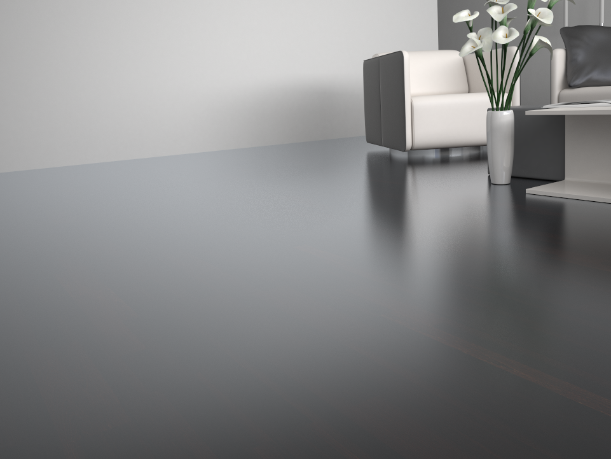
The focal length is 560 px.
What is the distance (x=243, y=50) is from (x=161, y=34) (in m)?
0.72

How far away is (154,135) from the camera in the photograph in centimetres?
435

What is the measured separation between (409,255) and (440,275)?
0.56 feet

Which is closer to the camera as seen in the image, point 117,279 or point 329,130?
point 117,279

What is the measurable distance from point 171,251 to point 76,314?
0.45 metres

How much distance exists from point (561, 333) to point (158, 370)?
650 mm

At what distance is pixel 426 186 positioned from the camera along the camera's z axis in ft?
7.91

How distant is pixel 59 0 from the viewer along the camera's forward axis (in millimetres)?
3787

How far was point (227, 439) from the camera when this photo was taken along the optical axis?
28.0 inches

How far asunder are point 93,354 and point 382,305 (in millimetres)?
526

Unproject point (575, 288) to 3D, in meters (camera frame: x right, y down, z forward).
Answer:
(0.54, 0.12, 1.15)

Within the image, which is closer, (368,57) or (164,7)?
(164,7)

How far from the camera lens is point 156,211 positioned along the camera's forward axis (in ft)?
7.06

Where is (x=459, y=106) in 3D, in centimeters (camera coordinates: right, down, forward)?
(94, -74, 335)

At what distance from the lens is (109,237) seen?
1.78 metres

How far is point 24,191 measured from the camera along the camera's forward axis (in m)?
2.86

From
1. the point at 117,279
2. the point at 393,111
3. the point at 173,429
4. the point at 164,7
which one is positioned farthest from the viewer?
the point at 164,7

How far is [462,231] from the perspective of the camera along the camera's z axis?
164cm

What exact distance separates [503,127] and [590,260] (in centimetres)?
110

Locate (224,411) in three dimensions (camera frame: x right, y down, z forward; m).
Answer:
(-0.11, 0.24, 0.77)

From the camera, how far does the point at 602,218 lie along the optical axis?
5.63 feet

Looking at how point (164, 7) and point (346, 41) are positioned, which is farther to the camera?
point (346, 41)

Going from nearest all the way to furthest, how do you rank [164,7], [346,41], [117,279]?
[117,279] < [164,7] < [346,41]
